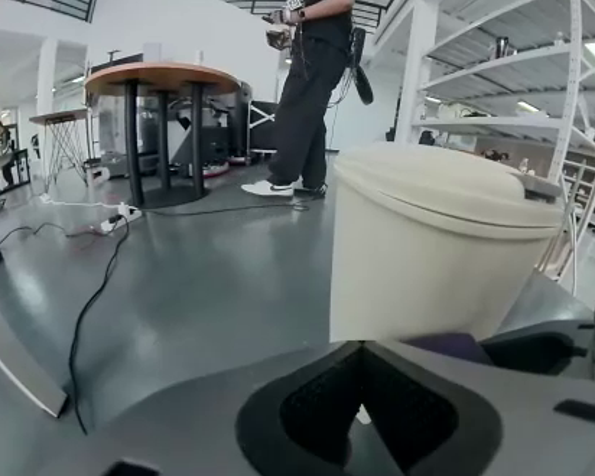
The camera is separated from the surface at (407, 172) by 0.13 m.
The depth of the surface at (340, 117) is 5.09 m.
The direct distance between the surface at (340, 117) and the surface at (407, 172) works out to 5.90 m.
In this image, the depth of the surface at (312, 303) is roughly 0.59 m.
Weighing the surface at (176, 196) against the surface at (291, 108) for camera distance, the nearer is the surface at (291, 108).
The surface at (530, 299) has a depth from the camera of 0.47 m.
The surface at (205, 204) appears at a camera distance of 1.34 m.
